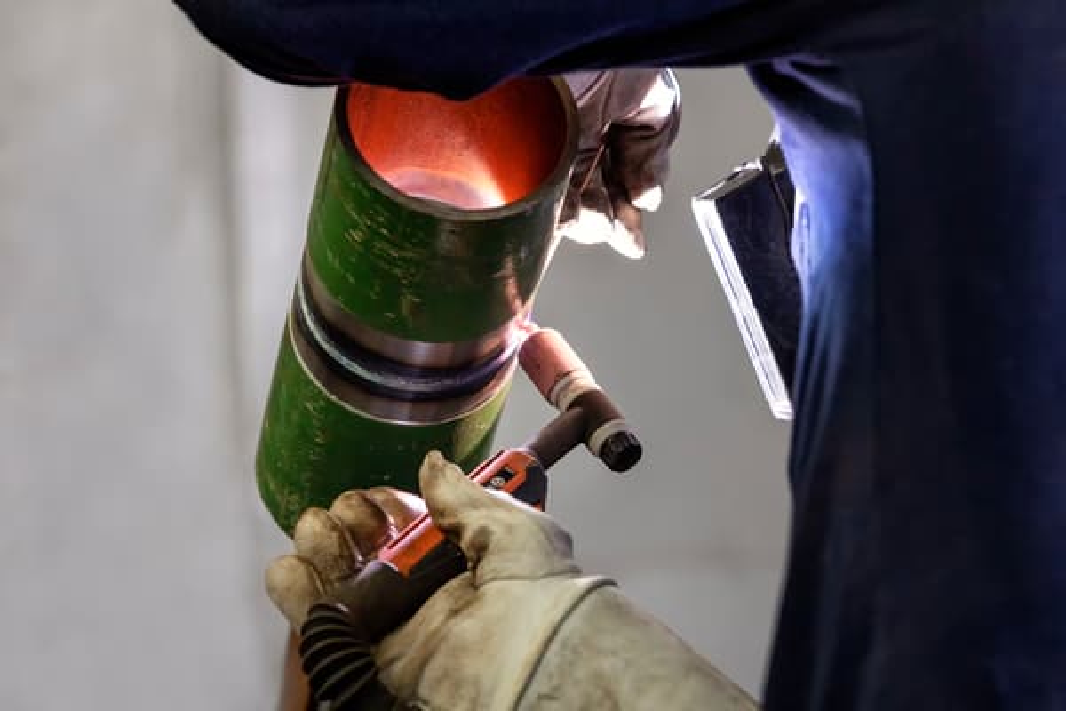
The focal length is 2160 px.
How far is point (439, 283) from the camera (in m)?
1.006
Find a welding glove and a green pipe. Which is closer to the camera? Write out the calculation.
Welding glove: pixel (620, 155), depth ≈ 115.0 cm
Green pipe: pixel (413, 287), depth ≈ 100.9 cm
Comparison: 100.9 < 115.0
Answer: green pipe
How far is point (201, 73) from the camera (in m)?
1.431
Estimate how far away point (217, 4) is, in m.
0.863
